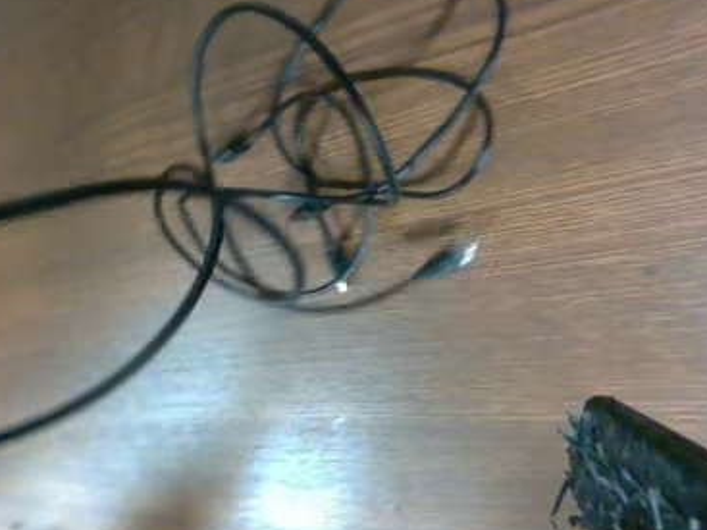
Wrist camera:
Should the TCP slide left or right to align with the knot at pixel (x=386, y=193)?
Right, that's it.
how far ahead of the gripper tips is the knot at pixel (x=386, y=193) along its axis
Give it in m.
Estimated 0.21 m.
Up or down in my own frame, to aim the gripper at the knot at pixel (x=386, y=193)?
You'd move down.
